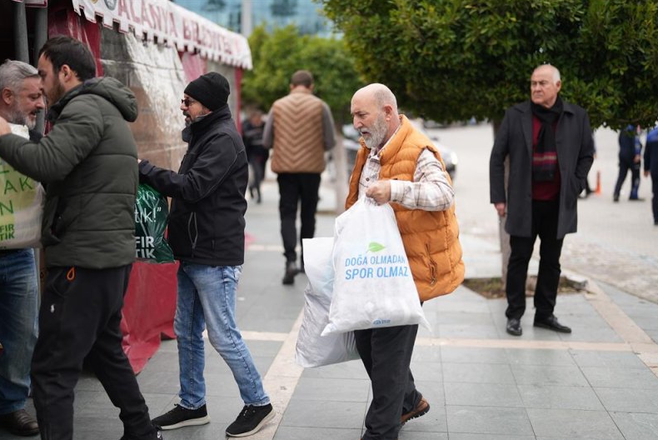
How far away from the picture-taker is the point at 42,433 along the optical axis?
324cm

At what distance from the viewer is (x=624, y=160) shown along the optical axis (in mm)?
13998

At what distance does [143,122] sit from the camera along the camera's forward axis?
5433mm

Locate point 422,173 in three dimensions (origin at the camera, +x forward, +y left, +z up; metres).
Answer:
(3.52, -0.41, 0.20)

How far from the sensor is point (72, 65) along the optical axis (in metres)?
3.24

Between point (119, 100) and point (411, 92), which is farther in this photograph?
point (411, 92)

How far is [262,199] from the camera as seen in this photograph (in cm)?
1555

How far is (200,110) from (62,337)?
4.01ft

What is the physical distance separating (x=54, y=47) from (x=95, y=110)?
1.05ft

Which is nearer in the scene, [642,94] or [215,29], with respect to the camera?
[642,94]

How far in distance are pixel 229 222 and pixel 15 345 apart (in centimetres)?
123

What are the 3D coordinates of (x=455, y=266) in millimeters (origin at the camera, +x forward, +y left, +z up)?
(3713, -583, -214)

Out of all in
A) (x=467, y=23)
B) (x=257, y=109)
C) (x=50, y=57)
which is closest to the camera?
(x=50, y=57)

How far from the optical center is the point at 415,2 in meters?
6.26

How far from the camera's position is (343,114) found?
499 inches

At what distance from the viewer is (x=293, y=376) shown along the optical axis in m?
4.92

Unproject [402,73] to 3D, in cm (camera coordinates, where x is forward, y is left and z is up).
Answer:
(664, -61, 121)

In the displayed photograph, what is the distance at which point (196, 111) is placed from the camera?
3.77 metres

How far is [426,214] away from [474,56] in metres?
2.94

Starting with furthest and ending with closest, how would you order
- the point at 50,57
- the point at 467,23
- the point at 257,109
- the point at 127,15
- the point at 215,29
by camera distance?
1. the point at 257,109
2. the point at 215,29
3. the point at 467,23
4. the point at 127,15
5. the point at 50,57

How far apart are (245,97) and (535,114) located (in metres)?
9.75

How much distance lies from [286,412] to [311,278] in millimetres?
961

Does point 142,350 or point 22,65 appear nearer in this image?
point 22,65
